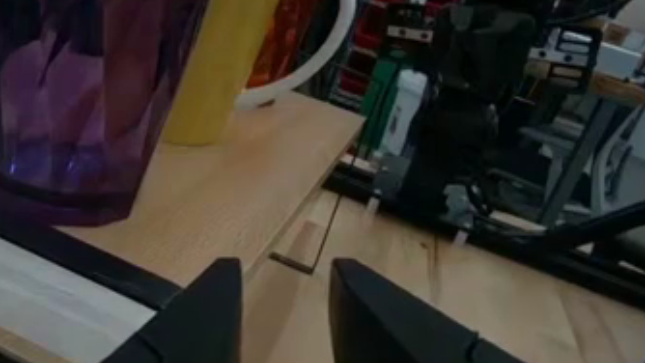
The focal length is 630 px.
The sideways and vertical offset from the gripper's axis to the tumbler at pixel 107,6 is 2.0 inches left and 1.6 inches up.
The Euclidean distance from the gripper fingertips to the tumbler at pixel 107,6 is 4.9 inches.
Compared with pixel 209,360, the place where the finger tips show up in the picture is higher.
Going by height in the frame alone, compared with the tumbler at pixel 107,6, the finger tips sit lower.
